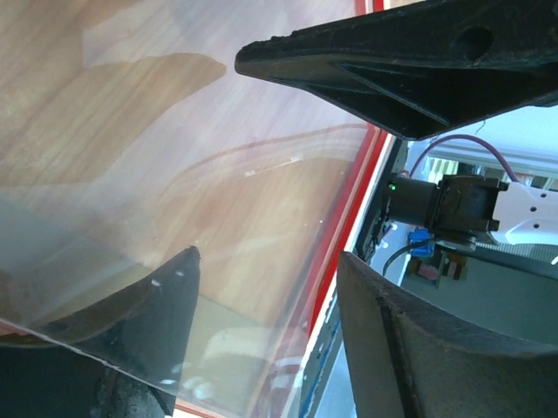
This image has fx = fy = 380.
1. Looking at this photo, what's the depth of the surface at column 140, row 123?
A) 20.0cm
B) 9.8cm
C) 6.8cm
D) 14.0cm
D
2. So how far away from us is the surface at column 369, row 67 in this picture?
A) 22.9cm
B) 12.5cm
B
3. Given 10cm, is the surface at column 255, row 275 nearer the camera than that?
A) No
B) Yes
A
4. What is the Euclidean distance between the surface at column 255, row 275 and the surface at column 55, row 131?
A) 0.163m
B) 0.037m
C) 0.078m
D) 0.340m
A
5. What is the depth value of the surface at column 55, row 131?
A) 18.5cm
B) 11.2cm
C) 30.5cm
B
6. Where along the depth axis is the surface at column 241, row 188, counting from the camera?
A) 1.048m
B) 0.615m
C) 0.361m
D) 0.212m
D
